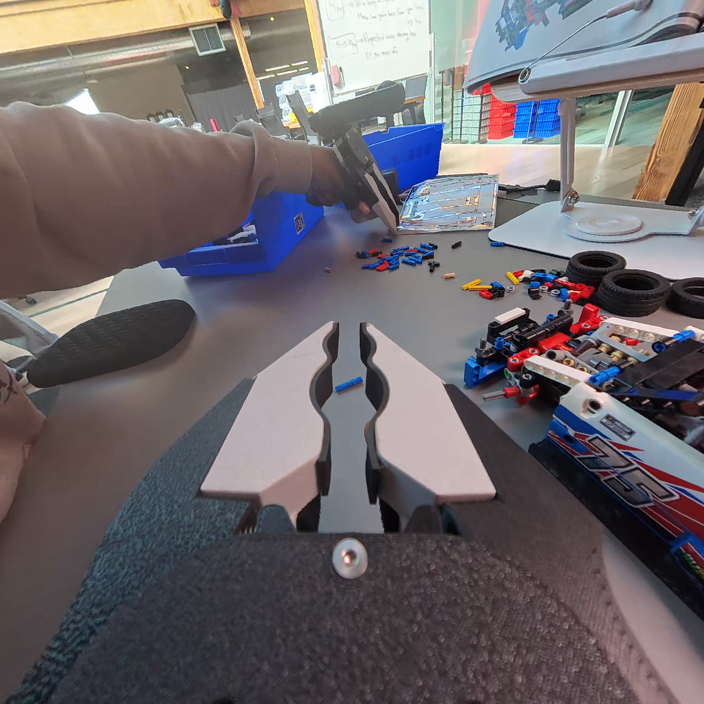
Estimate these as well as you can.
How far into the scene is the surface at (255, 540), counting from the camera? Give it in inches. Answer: around 2.0 inches
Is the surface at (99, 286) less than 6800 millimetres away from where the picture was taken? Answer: yep
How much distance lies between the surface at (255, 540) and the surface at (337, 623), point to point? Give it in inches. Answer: around 0.7 inches
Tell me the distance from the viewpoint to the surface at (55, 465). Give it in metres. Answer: around 0.245 metres
